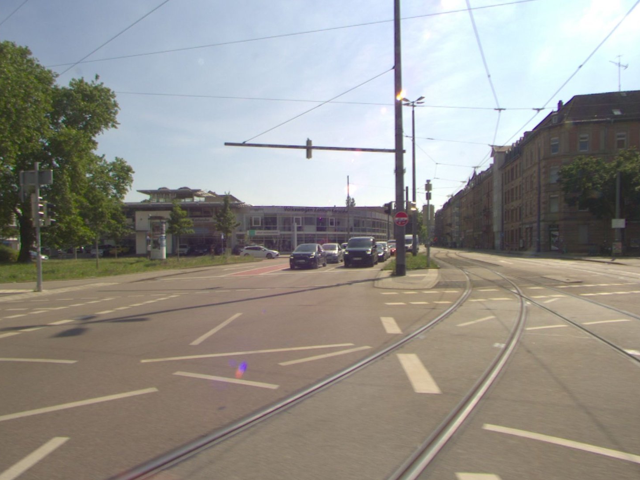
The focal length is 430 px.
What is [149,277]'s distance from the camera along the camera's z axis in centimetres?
2101

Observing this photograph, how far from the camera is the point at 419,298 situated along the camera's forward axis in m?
12.1

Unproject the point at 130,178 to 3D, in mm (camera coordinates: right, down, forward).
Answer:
(-18423, -5713, 41027)

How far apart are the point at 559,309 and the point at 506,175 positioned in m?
73.8

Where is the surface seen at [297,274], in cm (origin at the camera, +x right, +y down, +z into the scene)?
(-119, 166, 2156)

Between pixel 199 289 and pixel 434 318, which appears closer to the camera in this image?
pixel 434 318

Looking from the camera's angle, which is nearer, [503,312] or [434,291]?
[503,312]

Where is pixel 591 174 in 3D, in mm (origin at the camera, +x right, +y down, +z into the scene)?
(27786, -6367, 46346)

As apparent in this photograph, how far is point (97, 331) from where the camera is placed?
24.0 feet

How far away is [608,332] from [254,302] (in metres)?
7.38

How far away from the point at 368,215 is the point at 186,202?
33610 millimetres

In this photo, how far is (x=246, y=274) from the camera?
22.2 meters

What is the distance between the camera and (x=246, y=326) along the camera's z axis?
25.0 feet

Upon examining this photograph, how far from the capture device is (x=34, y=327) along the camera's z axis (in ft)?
25.1

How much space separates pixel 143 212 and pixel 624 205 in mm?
59933

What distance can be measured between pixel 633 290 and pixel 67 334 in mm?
16065

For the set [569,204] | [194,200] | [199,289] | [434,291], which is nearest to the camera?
[434,291]

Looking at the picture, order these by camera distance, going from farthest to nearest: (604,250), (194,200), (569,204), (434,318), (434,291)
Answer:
1. (194,200)
2. (569,204)
3. (604,250)
4. (434,291)
5. (434,318)

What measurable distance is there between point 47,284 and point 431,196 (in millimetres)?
19467

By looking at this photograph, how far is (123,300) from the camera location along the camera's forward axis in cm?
1198

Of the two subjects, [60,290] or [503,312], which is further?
[60,290]

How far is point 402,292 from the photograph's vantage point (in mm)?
13149

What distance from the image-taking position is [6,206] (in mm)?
35955
